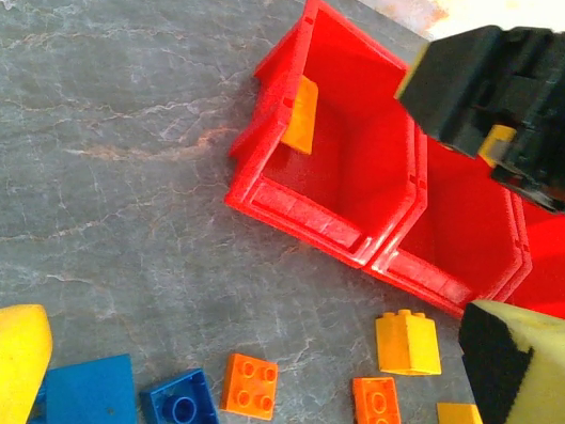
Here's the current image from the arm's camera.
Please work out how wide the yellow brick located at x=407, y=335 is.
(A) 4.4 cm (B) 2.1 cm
A

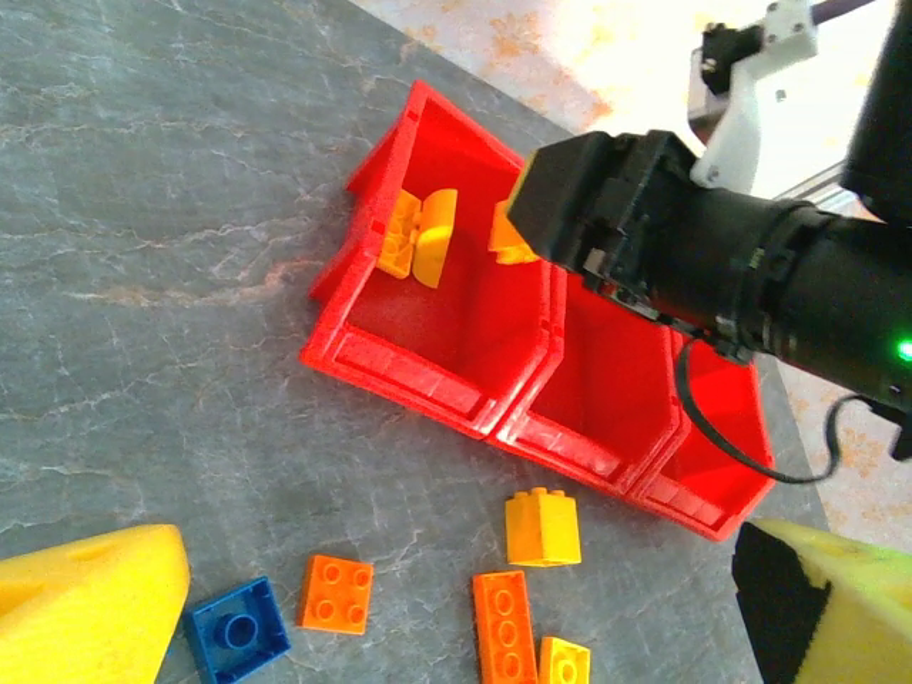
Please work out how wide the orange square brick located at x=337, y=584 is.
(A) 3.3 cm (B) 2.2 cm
A

